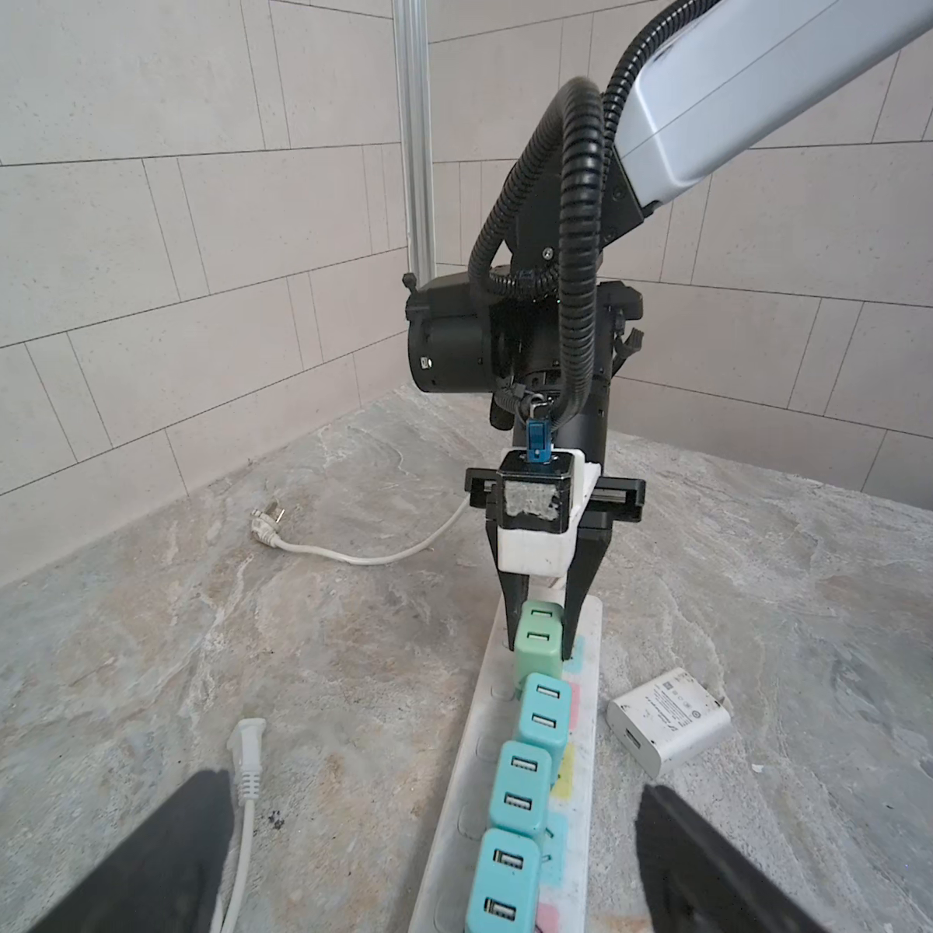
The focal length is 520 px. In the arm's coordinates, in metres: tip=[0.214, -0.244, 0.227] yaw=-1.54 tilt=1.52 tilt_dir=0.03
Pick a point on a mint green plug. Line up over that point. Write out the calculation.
Mint green plug: pixel (539, 648)
Going straight down, the gripper lands: below the picture
Gap right in the picture ≈ 0.051 m
Gap up in the picture ≈ 0.163 m
Picture right, in the arm's axes = (cos(yaw), sin(yaw)) = (cos(-1.54), sin(-1.54)) = (0.031, -1.000)
Picture up, in the arm's axes = (-sin(yaw), cos(yaw)) = (1.000, 0.031)
Move = gap right × picture right + gap up × picture up = 0.051 × (0.031, -1.000) + 0.163 × (1.000, 0.031) = (0.165, -0.046) m
Target = tip + move = (0.214, -0.244) + (0.165, -0.046) = (0.379, -0.290) m
Distance to move = √(0.165² + (-0.046)²) = 0.171 m
Lined up already (within 0.02 m)? 0.171 ≥ 0.02, so no
